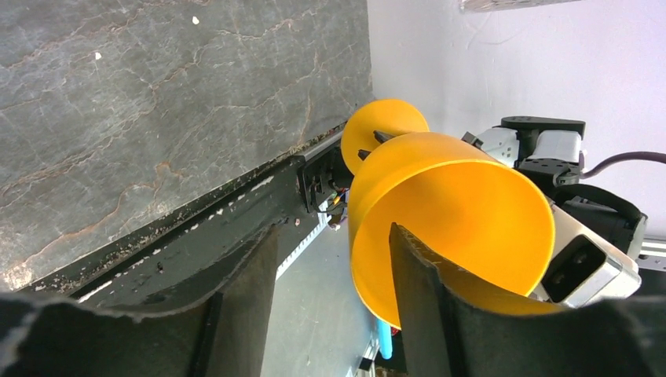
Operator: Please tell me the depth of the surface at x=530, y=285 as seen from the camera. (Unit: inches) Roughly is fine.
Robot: It's 6 inches away.
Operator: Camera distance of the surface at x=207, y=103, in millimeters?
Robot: Around 315 millimeters.
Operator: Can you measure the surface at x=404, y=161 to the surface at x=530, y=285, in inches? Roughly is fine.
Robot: Roughly 3 inches.
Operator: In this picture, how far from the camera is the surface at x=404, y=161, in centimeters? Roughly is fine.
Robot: 13 centimeters from the camera.
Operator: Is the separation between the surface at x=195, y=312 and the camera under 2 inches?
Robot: nope
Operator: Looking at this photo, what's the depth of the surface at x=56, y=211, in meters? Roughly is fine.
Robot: I'd say 0.21 meters.
